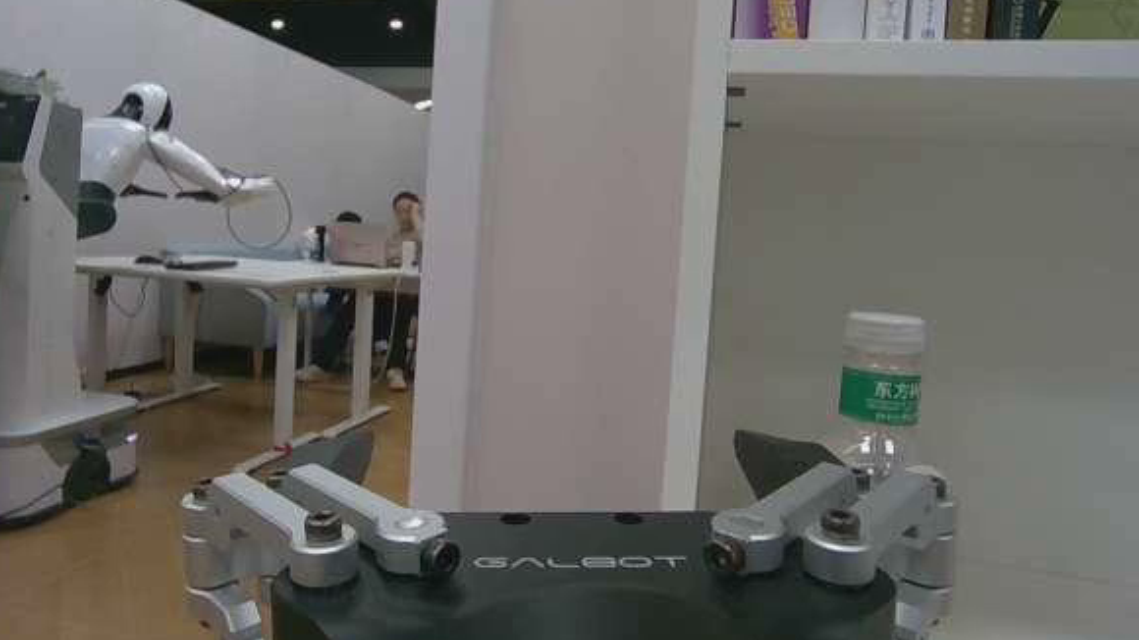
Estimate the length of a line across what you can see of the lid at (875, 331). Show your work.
Physical size ~ 4.0 cm
Opposite edges: (845, 330), (923, 335)
Size in pixels = sqrt((923 - 845)**2 + (335 - 330)**2) = 78 px
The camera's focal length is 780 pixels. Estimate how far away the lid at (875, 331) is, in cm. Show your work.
Distance from the camera = focal length * physical size / size in pixels = 780 * 4.0 / 78 = 40.0 cm
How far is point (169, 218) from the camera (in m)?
4.233
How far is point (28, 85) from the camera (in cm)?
226.5
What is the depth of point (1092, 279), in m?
0.573
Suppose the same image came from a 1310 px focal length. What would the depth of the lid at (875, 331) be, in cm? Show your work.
Distance from the camera = focal length * physical size / size in pixels = 1310 * 4.0 / 78 = 67.2 cm
